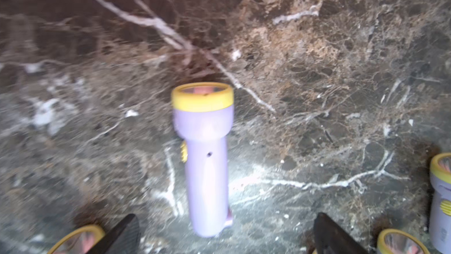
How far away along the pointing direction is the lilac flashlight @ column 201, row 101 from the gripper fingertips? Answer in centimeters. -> 5.4 cm
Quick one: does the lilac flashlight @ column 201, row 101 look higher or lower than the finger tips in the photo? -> higher
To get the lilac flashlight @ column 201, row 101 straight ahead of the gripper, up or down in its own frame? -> up
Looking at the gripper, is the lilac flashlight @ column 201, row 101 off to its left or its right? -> left
